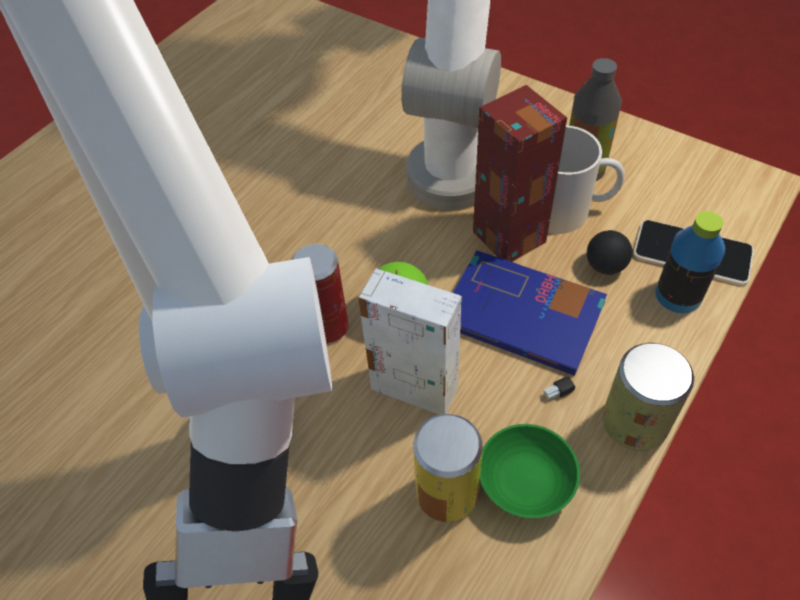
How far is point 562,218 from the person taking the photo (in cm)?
100.9

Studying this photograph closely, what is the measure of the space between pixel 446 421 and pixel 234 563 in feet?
0.945

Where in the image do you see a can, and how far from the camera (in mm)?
(447, 466), 710 mm

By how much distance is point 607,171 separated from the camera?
110.0 centimetres

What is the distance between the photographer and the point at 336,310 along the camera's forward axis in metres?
0.896

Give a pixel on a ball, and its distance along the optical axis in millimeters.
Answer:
(609, 252), 947 millimeters

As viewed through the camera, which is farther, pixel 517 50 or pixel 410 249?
pixel 517 50

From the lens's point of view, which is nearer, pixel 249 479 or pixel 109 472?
pixel 249 479

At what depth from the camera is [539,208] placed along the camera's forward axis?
3.130 feet

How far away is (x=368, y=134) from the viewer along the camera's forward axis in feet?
3.833

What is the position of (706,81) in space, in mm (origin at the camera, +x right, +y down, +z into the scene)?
(1038, -740, 2597)

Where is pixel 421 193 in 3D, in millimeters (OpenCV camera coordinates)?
(30, -147, 1060)

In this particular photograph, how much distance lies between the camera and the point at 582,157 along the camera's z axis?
1.020 m

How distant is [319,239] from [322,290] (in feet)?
0.675

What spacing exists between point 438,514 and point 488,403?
0.506 feet

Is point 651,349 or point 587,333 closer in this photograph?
point 651,349

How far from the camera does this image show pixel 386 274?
2.534ft

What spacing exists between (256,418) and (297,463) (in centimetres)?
41.6

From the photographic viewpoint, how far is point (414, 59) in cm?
93.2
